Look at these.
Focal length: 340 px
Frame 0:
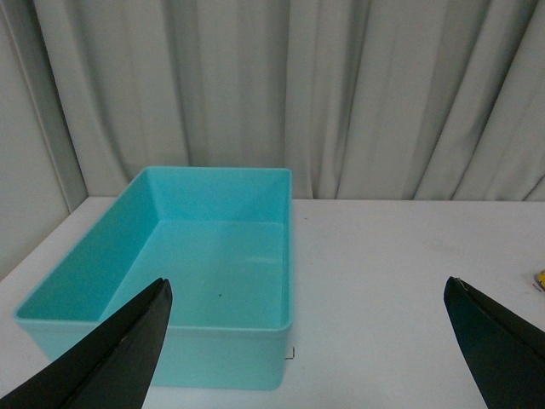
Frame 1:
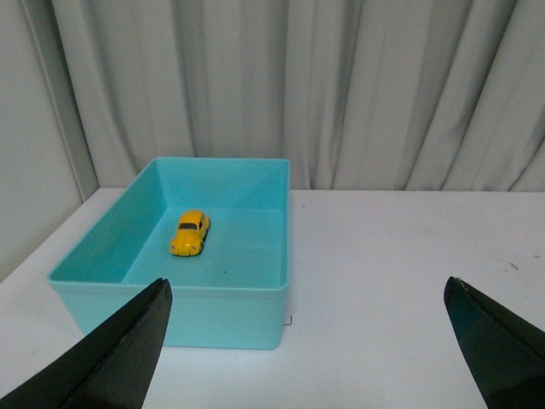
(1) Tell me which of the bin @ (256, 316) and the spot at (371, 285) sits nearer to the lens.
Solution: I'd say the bin @ (256, 316).
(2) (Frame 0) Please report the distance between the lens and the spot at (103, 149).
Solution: I'd say 22.7 inches.
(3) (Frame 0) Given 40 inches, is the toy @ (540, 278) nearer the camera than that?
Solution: yep
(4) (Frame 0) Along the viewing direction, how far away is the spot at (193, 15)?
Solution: That's 19.2 inches.
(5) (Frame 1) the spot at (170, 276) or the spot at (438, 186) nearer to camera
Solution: That would be the spot at (170, 276).
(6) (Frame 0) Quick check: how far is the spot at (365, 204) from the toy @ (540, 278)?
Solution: Estimated: 11.6 inches.
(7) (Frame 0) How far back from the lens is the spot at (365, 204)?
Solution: The spot at (365, 204) sits about 26.2 inches away.
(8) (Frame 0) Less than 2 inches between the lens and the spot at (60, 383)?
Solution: nope
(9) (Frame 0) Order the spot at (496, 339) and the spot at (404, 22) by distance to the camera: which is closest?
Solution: The spot at (496, 339), I think.
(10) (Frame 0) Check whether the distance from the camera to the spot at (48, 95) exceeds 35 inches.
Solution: nope
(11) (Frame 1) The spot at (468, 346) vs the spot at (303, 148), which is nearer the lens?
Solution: The spot at (468, 346) is closer.
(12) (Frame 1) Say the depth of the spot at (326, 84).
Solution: The depth is 22.1 inches.
